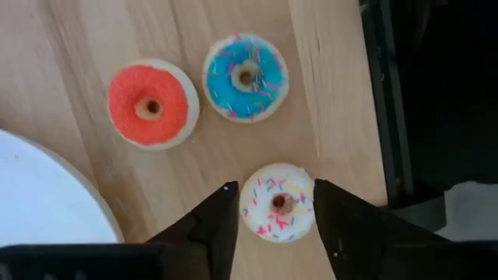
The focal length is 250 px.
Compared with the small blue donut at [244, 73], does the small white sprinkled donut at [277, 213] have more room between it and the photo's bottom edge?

no

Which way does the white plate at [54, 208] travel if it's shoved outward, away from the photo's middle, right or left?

left

